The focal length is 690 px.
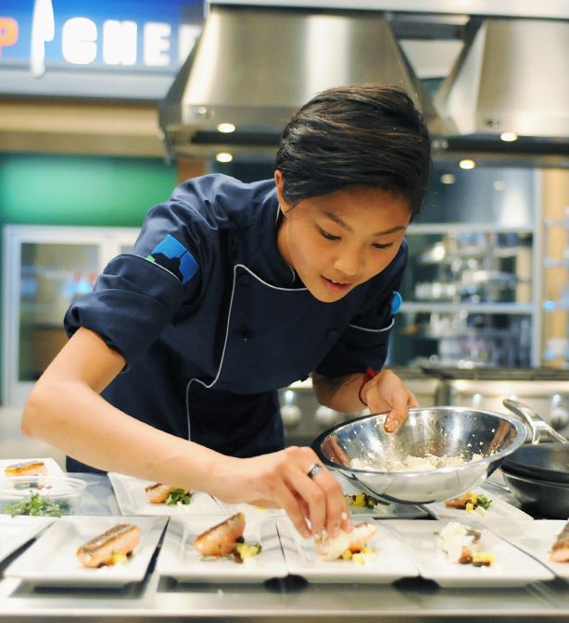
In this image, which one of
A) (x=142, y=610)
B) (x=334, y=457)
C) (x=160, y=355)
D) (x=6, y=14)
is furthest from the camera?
(x=6, y=14)

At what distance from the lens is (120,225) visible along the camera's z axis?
742 centimetres

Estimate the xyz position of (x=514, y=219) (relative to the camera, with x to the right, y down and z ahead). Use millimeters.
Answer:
(2161, -861, 6480)

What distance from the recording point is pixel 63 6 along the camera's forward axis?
208 inches

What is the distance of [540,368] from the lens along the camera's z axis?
391cm

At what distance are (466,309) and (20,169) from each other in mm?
4829

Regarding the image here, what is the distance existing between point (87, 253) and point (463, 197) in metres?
3.91

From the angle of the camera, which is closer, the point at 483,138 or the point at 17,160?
the point at 483,138

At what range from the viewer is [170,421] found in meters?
1.82

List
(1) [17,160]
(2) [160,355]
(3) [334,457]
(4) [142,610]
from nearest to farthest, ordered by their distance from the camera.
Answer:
1. (4) [142,610]
2. (3) [334,457]
3. (2) [160,355]
4. (1) [17,160]

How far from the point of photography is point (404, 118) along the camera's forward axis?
1.18 m

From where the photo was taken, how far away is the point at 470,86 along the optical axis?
337 cm

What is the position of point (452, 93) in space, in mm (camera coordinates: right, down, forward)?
(854, -1106, 3508)

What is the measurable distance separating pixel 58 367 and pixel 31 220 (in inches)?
267

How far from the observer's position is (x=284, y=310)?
160 centimetres

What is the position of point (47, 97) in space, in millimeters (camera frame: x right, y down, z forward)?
(-1933, -1747, 5637)

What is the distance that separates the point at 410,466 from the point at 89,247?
6451 mm

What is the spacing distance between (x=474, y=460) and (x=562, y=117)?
2546 millimetres

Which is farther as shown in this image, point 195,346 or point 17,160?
point 17,160

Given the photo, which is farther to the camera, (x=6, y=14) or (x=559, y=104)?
(x=6, y=14)

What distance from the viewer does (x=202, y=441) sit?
72.4 inches

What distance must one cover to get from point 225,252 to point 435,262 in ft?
16.6

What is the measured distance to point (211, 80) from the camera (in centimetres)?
322
